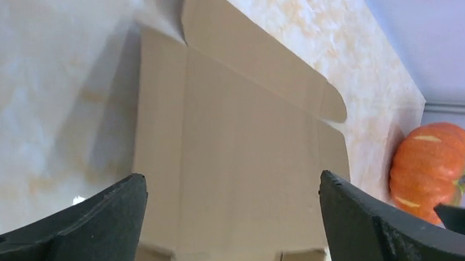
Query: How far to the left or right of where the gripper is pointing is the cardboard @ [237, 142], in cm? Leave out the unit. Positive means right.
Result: 0.6
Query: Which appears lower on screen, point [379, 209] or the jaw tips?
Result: point [379, 209]
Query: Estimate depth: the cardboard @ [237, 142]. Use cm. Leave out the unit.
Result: 32.4
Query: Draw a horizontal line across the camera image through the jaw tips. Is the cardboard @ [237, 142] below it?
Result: no
